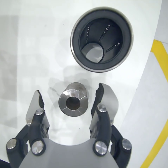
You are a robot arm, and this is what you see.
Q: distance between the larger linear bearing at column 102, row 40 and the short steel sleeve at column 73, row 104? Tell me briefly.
Looks like 88 mm.

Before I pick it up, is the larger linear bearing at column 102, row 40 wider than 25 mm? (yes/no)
yes

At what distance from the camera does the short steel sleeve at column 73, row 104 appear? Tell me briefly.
Estimated at 106 mm.

